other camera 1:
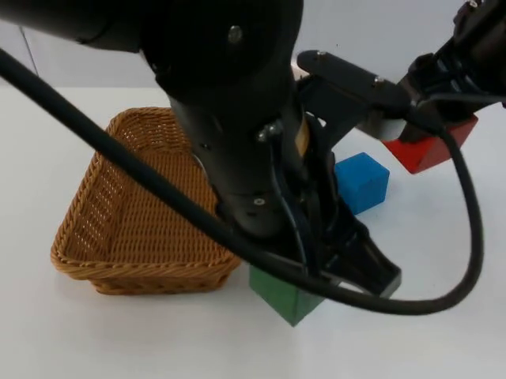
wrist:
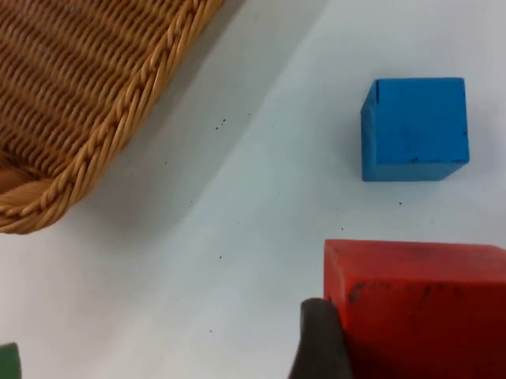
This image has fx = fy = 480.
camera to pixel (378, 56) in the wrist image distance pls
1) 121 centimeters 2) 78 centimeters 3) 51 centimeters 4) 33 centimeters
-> 4
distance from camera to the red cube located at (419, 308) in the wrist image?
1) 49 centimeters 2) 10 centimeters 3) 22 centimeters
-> 2
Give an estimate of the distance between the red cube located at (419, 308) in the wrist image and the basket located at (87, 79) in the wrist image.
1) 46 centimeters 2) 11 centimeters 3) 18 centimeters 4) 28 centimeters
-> 4
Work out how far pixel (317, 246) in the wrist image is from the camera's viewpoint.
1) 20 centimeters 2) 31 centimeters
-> 2
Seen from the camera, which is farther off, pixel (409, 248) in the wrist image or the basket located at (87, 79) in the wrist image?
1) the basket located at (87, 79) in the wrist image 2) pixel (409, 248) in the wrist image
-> 1
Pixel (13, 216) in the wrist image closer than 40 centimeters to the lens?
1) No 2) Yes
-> 2
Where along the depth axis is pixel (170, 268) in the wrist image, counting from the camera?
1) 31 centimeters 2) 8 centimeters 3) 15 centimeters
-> 1
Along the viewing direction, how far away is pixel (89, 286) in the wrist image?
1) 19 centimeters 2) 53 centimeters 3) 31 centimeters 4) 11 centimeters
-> 3
